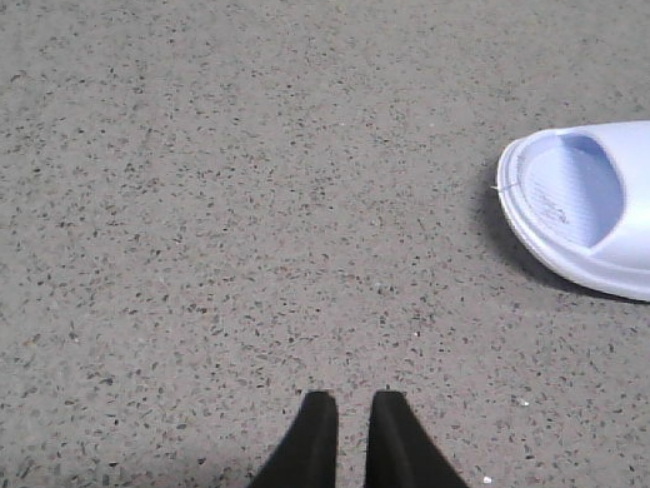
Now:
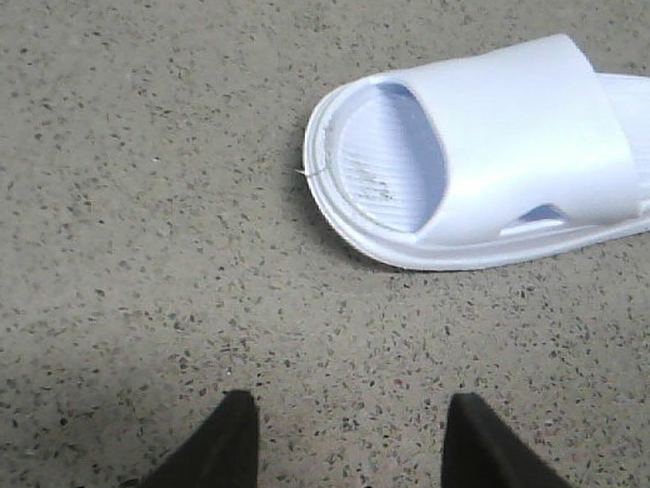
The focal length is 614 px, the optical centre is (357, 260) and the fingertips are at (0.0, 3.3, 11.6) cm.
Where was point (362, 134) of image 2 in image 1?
[545, 171]
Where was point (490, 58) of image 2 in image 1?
out of view
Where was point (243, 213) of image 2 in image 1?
[437, 221]
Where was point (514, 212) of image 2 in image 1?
out of view
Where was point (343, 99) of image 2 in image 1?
[533, 140]
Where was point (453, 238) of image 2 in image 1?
[624, 258]
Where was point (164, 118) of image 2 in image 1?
[383, 144]
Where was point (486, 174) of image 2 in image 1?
out of view
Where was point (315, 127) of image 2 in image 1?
[509, 154]
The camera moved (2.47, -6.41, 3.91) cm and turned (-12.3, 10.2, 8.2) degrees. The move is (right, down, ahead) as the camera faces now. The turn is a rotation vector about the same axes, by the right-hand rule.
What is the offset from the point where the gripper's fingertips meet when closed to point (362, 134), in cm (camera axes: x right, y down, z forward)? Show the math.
Same point in image 1: (545, 171)
Lens distortion: small
With the camera's turn undone = (545, 171) rotated by (12.3, -10.2, -8.2) degrees = (414, 17)
Disparity in y = 17 - 134 = -117 px
Pixels from centre = 17 - 260 = -243 px
Depth = (focal length * move down - pixels from centre * move ahead) / disparity = (614 * (-6.41) - (-243) * 3.91) / (-117) = (-3935.74 - (-950.13)) / (-117) = -2985.61 / (-117) = 25.5 cm
Right of the camera = (x - centre x) * depth / focal length = (362 - 357) * 25.5 / 614 = 0.2 cm
Down from the camera = (y - centre y) * depth / focal length = (134 - 260) * 25.5 / 614 = -5.2 cm
From the fingertips = (right, down, depth) - fingertips = (0.2, -5.2, 25.5) - (0.0, 3.3, 11.6) = (0.2, -8.5, 13.9) cm
Between the fingers? no
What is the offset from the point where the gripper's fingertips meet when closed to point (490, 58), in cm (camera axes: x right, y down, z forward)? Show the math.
Same point in image 1: out of view, so can't triangulate
Depth by eye ≈ 26.7 cm
Right of the camera = (x - centre x) * depth / focal length = (490 - 357) * 26.7 / 614 = 5.8 cm
Down from the camera = (y - centre y) * depth / focal length = (58 - 260) * 26.7 / 614 = -8.8 cm
From the fingertips = (right, down, depth) - fingertips = (5.8, -8.8, 26.7) - (0.0, 3.3, 11.6) = (5.8, -12.1, 15.1) cm
Between the fingers? no
